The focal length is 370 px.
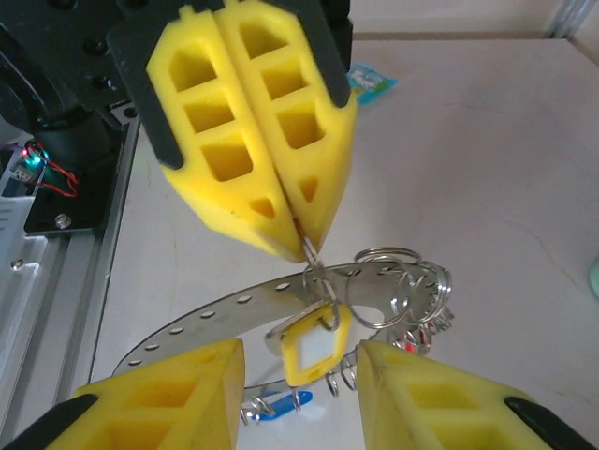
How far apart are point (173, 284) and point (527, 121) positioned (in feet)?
1.605

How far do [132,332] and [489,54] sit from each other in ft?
2.148

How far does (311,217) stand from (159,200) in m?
0.317

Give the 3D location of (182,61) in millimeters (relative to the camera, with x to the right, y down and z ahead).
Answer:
(-28, -40, 90)

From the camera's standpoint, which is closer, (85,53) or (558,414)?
(85,53)

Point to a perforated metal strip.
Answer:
(215,314)

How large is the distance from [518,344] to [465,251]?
92 mm

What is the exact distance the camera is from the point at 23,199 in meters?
0.362

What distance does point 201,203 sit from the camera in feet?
0.292

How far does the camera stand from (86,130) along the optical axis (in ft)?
1.112

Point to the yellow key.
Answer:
(316, 347)

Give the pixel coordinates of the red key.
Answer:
[421, 333]

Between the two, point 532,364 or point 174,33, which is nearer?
point 174,33

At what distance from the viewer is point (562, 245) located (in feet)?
1.193

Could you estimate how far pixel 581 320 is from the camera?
314 mm

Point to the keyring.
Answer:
[402,291]

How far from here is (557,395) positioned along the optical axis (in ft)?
0.903

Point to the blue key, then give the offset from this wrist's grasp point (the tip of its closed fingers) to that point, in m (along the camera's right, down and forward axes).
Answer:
(271,408), offset (-0.020, 0.096, 0.165)

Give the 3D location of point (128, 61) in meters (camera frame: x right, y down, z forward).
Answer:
(-0.041, -0.039, 0.088)

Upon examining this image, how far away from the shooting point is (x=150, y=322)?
0.965ft

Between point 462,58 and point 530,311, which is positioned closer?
point 530,311

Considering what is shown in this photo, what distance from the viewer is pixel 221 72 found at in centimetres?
8.7
